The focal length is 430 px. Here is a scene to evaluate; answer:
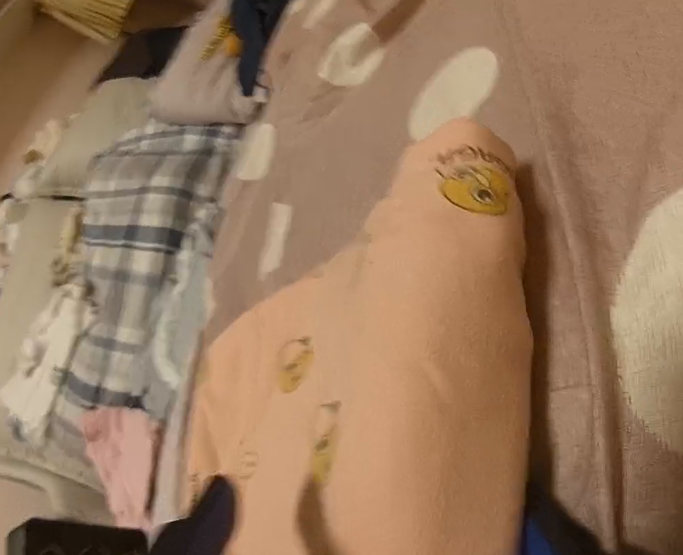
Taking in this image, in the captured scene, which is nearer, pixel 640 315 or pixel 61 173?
pixel 640 315

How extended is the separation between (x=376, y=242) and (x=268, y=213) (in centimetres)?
28.5

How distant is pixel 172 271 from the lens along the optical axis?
2.160 feet

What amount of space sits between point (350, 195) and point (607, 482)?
0.213m

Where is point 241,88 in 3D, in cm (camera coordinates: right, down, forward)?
(-16.9, -32.7, 66.3)

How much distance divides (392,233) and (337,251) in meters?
0.125

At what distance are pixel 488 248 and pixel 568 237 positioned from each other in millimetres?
25

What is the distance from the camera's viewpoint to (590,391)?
0.082 m

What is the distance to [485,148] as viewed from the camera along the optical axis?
11.9 cm

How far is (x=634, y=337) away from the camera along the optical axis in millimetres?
78

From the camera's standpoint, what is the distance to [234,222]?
46.9 cm

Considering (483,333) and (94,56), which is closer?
(483,333)

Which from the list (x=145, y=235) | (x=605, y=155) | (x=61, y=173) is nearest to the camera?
(x=605, y=155)

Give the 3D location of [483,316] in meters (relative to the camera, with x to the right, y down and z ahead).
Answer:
(0.033, 0.008, 0.095)

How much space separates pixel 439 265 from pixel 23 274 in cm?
107.9

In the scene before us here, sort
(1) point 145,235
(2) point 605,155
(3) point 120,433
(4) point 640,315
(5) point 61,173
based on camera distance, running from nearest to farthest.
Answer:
1. (4) point 640,315
2. (2) point 605,155
3. (3) point 120,433
4. (1) point 145,235
5. (5) point 61,173

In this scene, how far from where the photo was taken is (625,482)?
66 millimetres

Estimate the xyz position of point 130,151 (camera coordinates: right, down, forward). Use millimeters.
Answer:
(-446, -290, 813)

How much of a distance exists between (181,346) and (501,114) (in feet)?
1.674

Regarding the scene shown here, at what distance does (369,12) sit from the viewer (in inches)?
14.90

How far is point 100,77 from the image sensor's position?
43.29 inches

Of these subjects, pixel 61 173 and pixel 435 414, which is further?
pixel 61 173

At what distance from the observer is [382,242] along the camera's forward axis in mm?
116
